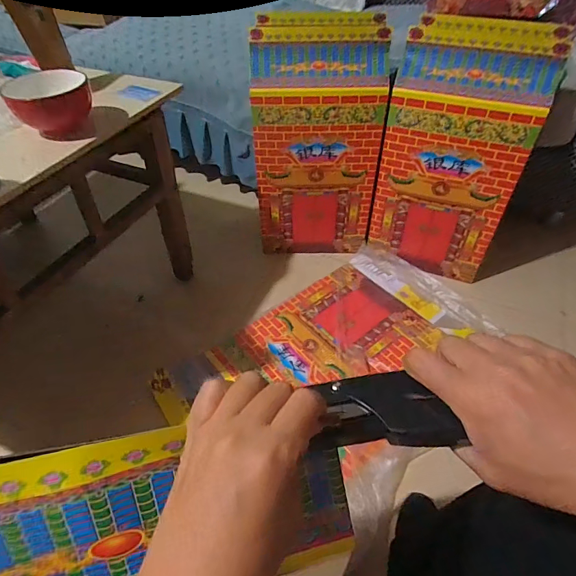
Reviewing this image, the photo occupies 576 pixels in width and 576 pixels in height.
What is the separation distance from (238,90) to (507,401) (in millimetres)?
1199

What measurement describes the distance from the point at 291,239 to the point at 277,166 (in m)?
0.250

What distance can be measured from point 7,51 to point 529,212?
1.642 m

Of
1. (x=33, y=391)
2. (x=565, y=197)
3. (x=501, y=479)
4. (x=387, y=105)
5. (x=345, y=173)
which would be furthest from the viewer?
(x=565, y=197)

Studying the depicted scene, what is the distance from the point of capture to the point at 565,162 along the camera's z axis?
1.188 meters

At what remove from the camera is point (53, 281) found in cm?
77.1

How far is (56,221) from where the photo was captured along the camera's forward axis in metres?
1.504

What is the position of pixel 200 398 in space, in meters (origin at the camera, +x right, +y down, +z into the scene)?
(-0.052, 0.066, 0.238)

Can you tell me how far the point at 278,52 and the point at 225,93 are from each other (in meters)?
0.363

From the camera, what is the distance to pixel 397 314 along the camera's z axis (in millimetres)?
1071

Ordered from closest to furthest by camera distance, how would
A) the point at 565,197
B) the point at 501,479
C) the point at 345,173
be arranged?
the point at 501,479 < the point at 345,173 < the point at 565,197

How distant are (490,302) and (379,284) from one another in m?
0.384

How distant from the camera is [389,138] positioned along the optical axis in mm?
963

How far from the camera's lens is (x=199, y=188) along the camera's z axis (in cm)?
149.6

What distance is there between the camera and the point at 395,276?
116.8 centimetres

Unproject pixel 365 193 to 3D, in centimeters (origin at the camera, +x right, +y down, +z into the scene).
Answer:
(21.2, -26.1, 109.3)

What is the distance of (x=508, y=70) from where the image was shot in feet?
2.675

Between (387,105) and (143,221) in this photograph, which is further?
(143,221)

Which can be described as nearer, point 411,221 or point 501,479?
point 501,479

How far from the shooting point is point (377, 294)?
1.128 metres

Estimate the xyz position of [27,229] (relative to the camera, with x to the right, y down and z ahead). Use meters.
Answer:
(-0.925, -0.208, 1.408)

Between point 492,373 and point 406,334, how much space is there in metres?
0.805

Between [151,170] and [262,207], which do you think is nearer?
[151,170]
